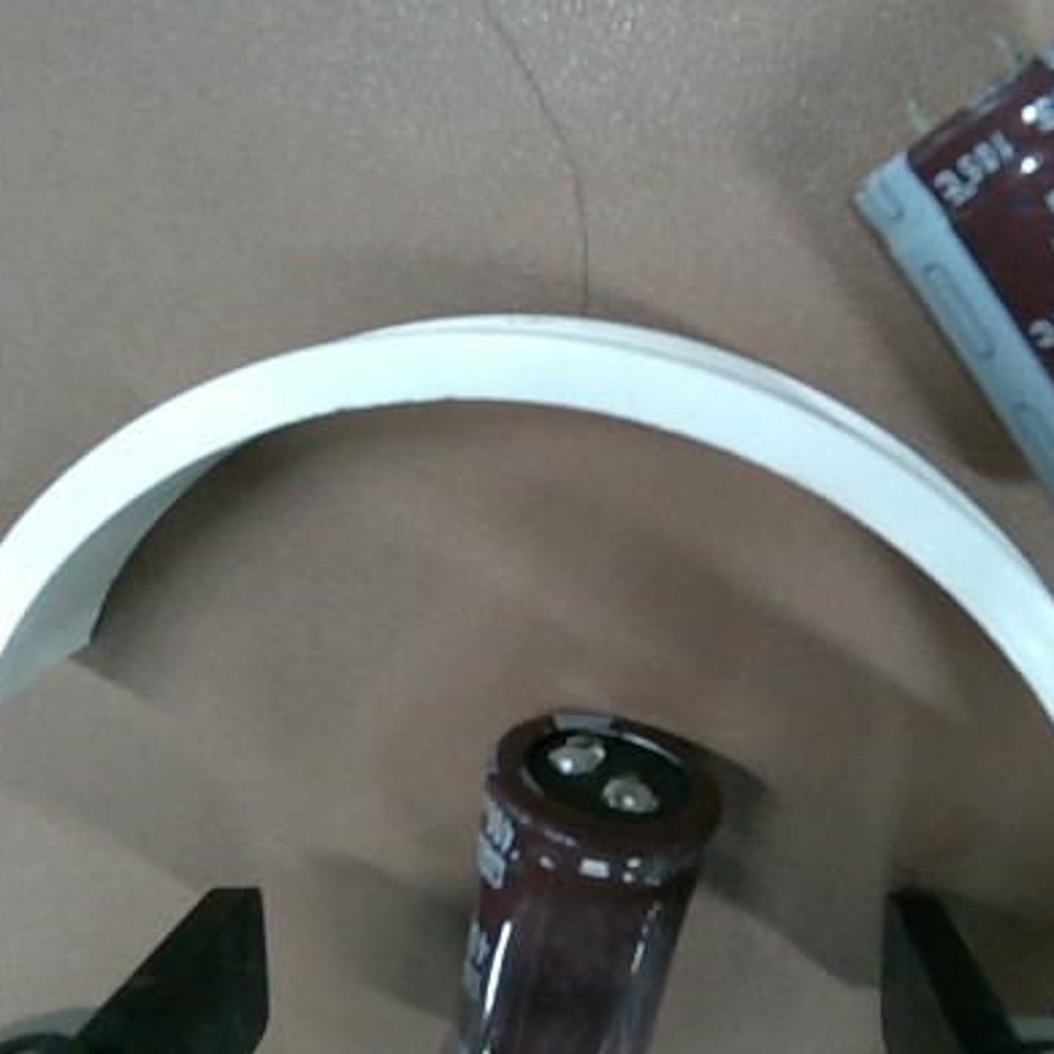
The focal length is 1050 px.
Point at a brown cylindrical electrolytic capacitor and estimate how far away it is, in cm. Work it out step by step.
Pixel: (573, 952)
Opposite edges: (468, 941), (665, 978)
Apparent size = √((665 - 468)² + (978 - 941)²) = 200 px
Actual size ≈ 2.5 cm
Depth = focal length · actual size / apparent size = 1050 · 2.5 / 200 = 13.1 cm
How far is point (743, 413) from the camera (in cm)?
10.5
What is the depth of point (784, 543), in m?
0.134
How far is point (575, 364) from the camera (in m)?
0.106
